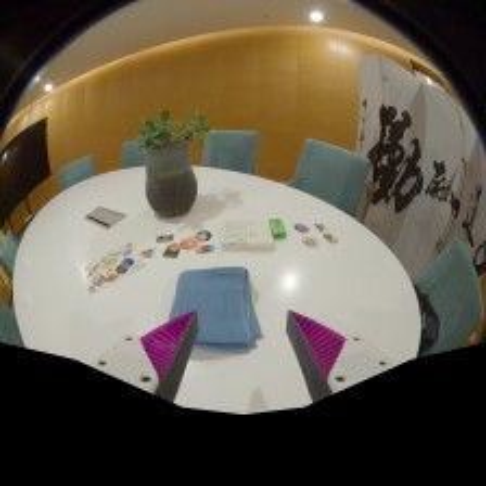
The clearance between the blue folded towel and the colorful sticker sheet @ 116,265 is 16.7 cm.
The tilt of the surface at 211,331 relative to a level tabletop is 3°.
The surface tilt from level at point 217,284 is 23°.
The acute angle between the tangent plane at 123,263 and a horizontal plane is 1°.
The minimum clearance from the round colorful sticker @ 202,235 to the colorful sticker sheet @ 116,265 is 14.7 cm.
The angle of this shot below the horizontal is 39°.
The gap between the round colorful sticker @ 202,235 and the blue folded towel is 18.6 cm.
